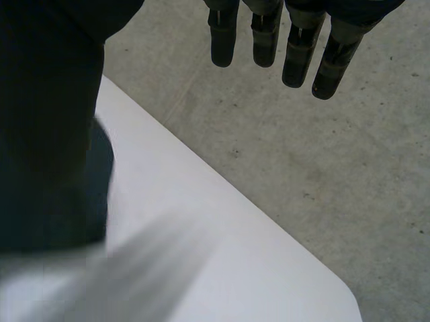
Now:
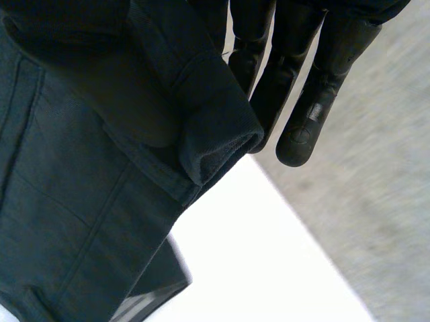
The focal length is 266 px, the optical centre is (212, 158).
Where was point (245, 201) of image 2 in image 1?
[179, 178]
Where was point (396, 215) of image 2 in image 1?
[318, 159]
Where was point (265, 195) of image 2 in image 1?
[198, 170]
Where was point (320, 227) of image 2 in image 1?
[258, 190]
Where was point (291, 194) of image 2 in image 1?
[224, 164]
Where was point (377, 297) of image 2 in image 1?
[319, 239]
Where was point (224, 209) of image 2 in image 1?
[158, 188]
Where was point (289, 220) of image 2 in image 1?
[227, 190]
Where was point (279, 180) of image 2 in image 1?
[210, 154]
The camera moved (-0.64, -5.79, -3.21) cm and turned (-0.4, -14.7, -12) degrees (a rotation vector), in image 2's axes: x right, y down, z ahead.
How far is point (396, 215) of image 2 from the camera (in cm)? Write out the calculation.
Match in image 1: (318, 159)
Lens distortion: small
Corrected for the turn = (318, 159) rotated by (0.4, 14.7, 12) degrees = (405, 190)
Shift in y = 190 - 215 = -25 px
Pixels from centre = 190 - 158 = 32 px
Depth = (focal length * move down - pixels from centre * move ahead) / shift = (266 * (-5.79) - 32 * (-3.21)) / (-25) = (-1540.14 - (-102.72)) / (-25) = -1437.42 / (-25) = 57.5 cm
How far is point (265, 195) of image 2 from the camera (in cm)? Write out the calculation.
Match in image 1: (198, 170)
Lens distortion: small
Corrected for the turn = (198, 170) rotated by (0.4, 14.7, 12) degrees = (264, 172)
Shift in y = 172 - 195 = -23 px
Pixels from centre = 172 - 158 = 14 px
Depth = (focal length * move down - pixels from centre * move ahead) / shift = (266 * (-5.79) - 14 * (-3.21)) / (-23) = (-1540.14 - (-44.94)) / (-23) = -1495.2 / (-23) = 65.0 cm
